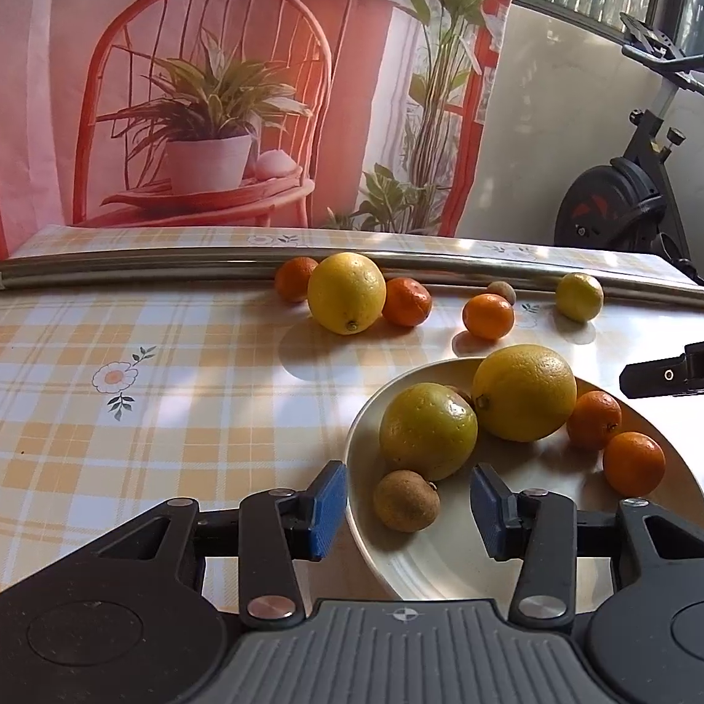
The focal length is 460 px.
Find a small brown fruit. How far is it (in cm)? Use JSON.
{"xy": [406, 503], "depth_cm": 18.3}
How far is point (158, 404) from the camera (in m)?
0.236
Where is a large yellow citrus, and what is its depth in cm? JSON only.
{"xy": [345, 295], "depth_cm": 29.4}
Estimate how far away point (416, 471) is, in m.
0.203
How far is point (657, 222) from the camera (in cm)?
110.2
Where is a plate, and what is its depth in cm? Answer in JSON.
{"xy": [444, 561], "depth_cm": 18.9}
